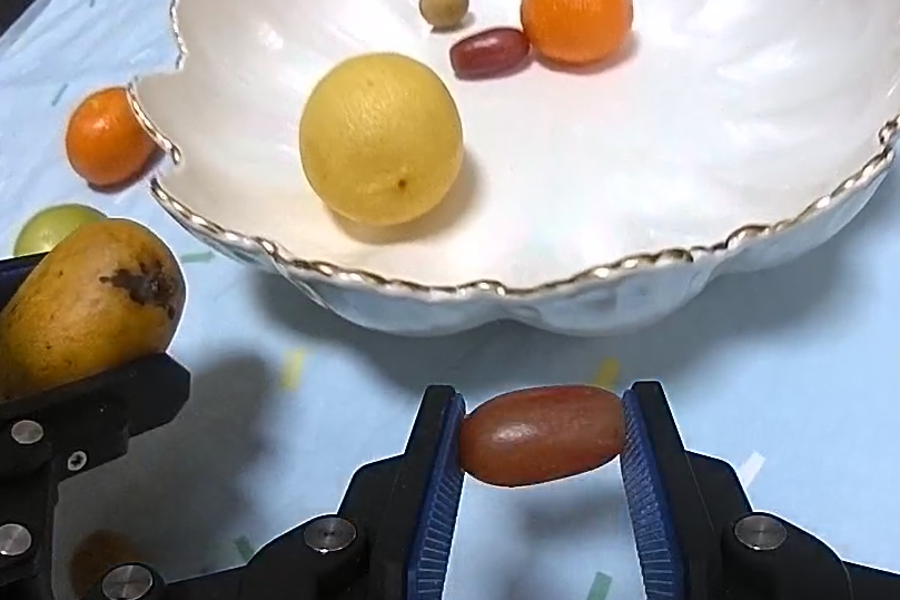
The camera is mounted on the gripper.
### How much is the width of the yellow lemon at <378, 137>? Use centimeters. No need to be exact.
5 cm.

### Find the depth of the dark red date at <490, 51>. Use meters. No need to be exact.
0.27 m.

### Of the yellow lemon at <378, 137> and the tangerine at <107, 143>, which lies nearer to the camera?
The yellow lemon.

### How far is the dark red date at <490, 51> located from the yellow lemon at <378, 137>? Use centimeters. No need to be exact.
9 cm.

